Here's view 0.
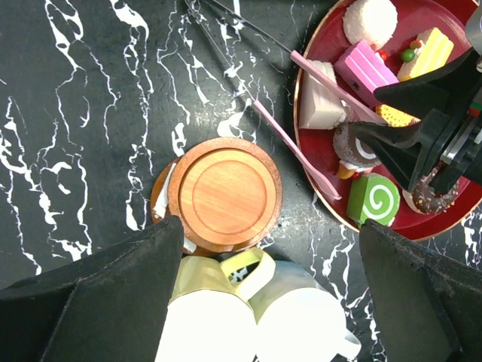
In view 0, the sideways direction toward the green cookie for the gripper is right.
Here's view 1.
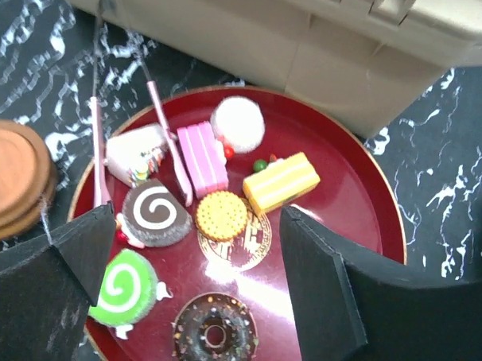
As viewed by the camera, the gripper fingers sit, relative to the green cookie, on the right.
